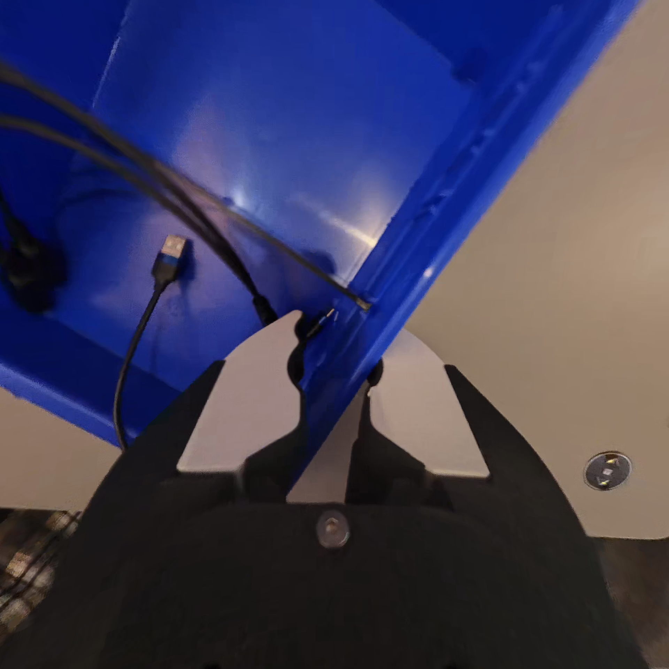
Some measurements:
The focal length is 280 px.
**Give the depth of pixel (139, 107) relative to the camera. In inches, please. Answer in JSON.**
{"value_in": 6.4}

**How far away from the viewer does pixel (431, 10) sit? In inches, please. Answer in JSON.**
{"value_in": 5.4}

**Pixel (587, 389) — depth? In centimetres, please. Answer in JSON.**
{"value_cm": 20.0}

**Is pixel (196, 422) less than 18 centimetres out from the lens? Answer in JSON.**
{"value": true}

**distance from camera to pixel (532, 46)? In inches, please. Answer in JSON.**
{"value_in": 4.2}

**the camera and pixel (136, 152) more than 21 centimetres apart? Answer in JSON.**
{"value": false}

